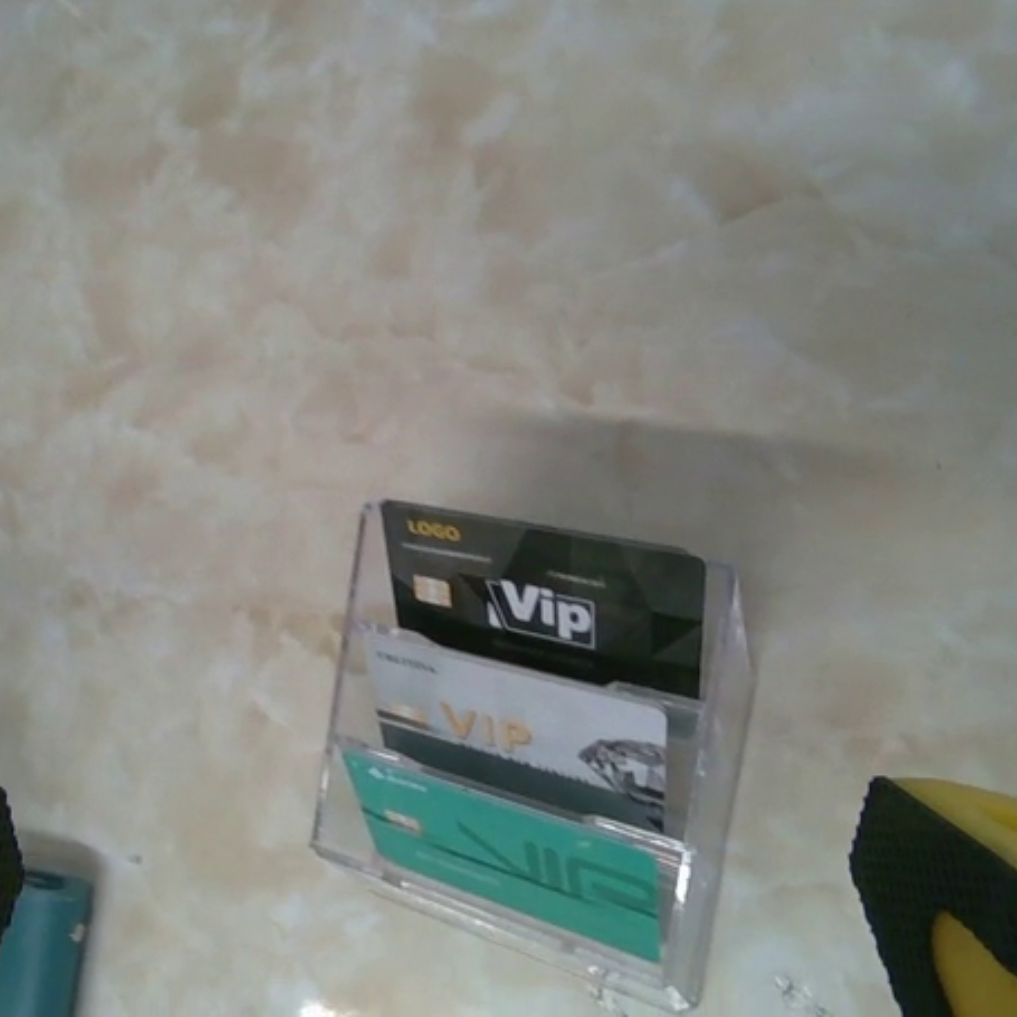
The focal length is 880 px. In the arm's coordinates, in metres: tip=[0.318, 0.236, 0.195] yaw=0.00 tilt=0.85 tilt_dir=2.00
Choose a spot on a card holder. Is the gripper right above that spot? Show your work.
Card holder: pixel (577, 854)
Going straight down, the gripper lands at: (684, 788)
Offset right in the image ≈ -0.029 m
Offset up in the image ≈ -0.017 m
Image right, in the arm's axes = (cos(yaw), sin(yaw)) = (cos(0.00), sin(0.00)) = (1.000, 0.000)
Image up, in the arm's axes = (-sin(yaw), cos(yaw)) = (0.000, 1.000)
Move = offset right × image right + offset up × image up = -0.029 × (1.000, 0.000) + (-0.017) × (0.000, 1.000) = (-0.029, -0.017) m
New position = tip + move = (0.318, 0.236) + (-0.029, -0.017) = (0.289, 0.219) m
Distance to move = √((-0.029)² + (-0.017)²) = 0.034 m
Lined up (within 0.02 m)? 0.034 ≥ 0.02, so no
